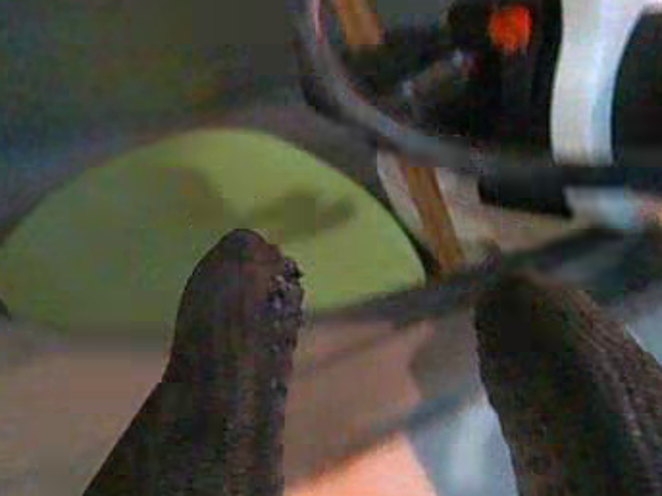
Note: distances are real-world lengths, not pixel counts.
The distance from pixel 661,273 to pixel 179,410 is 0.148 meters.
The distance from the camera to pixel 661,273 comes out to 0.185 meters.
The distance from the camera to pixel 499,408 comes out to 0.097 meters.
